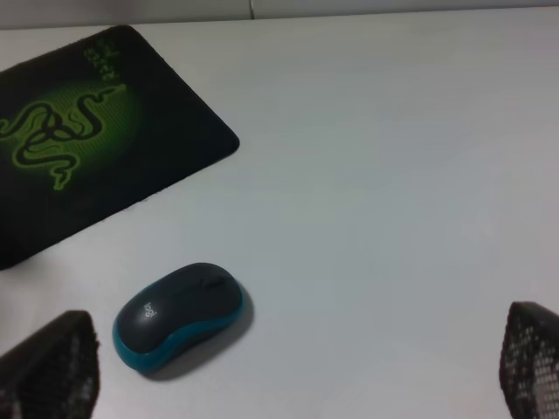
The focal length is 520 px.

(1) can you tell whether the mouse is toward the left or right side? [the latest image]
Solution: left
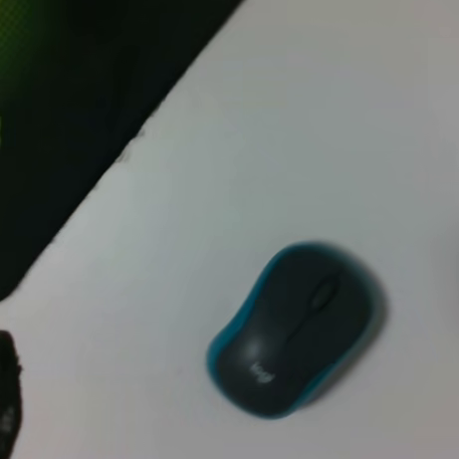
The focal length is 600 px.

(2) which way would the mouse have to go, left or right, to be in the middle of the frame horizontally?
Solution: left
